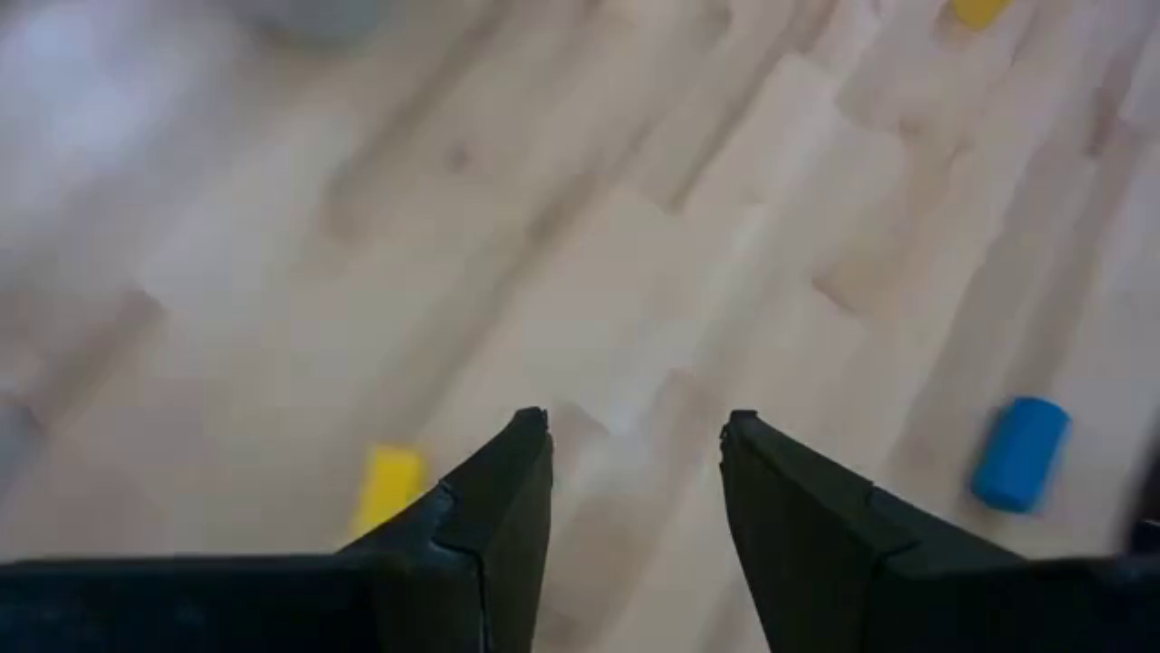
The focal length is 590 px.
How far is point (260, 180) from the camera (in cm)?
32.9
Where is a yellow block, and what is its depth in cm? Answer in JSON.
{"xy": [392, 487], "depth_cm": 28.3}
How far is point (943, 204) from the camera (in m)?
0.382
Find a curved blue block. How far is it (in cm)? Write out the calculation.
Location: (1012, 470)
Endpoints: (997, 509), (1042, 400)
Span in the image = sqrt((1042 - 997)^2 + (509 - 400)^2) = 118 px
Real span: about 6.7 cm
Distance from the camera = focal length * real span / span in the image = 590 * 6.7 / 118 = 33.5 cm
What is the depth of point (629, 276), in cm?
34.2
